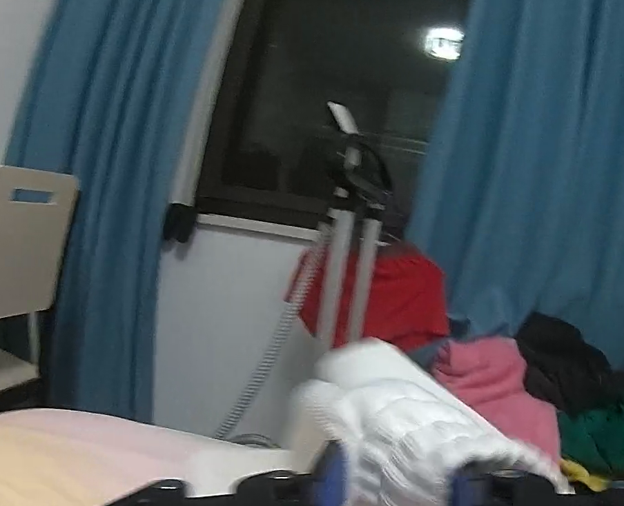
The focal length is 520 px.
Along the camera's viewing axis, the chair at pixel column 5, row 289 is 3.7 feet out.
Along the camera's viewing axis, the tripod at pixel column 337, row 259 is 3.4 feet out.
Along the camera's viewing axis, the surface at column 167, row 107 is 5.3 feet out.
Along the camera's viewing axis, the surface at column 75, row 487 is 1.3 feet out.
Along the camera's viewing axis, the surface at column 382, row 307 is 3.9 feet out.
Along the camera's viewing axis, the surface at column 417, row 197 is 4.6 feet out.
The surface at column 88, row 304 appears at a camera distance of 5.4 feet.
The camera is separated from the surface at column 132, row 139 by 5.5 feet.
